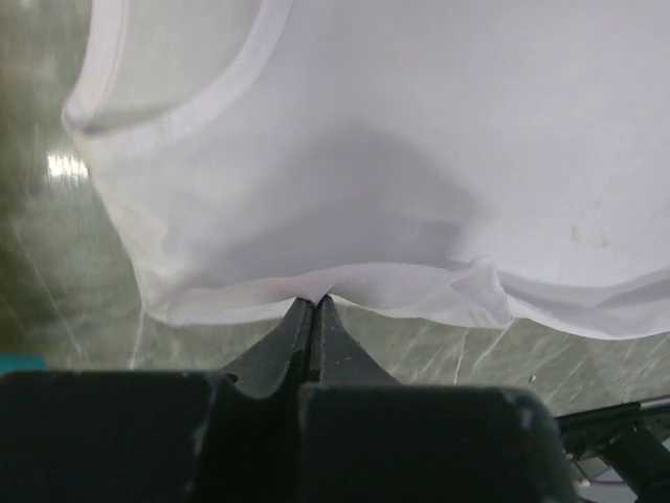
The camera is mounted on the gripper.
Is the surface at (x=475, y=224) nearer to the point the photo was taken from than the surface at (x=79, y=294)?
Options: Yes | No
=> No
Report the depth value at the surface at (x=651, y=262).
Options: 125.4 cm | 233.2 cm | 36.3 cm | 67.5 cm
=> 36.3 cm
Ranking the surface at (x=622, y=143) and the surface at (x=494, y=89) by distance from the camera, which comes out farther?
Options: the surface at (x=494, y=89) | the surface at (x=622, y=143)
=> the surface at (x=622, y=143)
Let me know the depth of the surface at (x=247, y=100).
Options: 21.2 cm | 43.5 cm
=> 21.2 cm
Give the depth of the surface at (x=182, y=176) relative to the camera.
Options: 37.7 cm | 22.3 cm | 7.8 cm | 13.2 cm
=> 22.3 cm
